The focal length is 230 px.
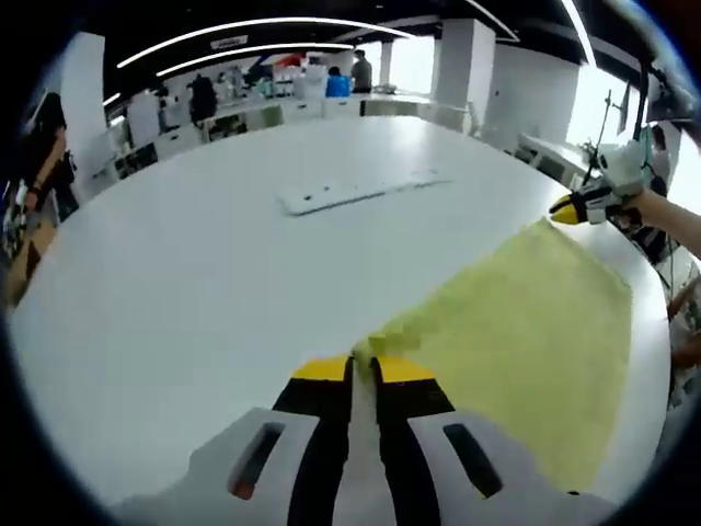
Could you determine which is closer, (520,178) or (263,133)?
(520,178)

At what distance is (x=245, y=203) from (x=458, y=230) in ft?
0.874

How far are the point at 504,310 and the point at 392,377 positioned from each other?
125 millimetres

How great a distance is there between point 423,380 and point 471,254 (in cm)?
16.8

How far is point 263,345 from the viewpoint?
13.9 centimetres

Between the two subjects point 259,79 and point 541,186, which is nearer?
point 541,186

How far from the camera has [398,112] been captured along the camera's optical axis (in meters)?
2.539

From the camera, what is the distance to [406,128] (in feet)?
2.182

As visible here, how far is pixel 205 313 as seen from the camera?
0.496ft

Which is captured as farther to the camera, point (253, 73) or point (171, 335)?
point (253, 73)

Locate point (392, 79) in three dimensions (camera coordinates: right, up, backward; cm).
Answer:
(77.4, 431.5, -437.4)

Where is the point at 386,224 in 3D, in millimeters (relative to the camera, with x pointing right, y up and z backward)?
(27, 37, -248)

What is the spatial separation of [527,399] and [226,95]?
5810 millimetres

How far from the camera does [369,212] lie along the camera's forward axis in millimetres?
266

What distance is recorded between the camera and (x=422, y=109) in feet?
7.624

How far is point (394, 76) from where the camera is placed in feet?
14.019

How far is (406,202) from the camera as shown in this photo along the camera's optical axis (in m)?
0.289
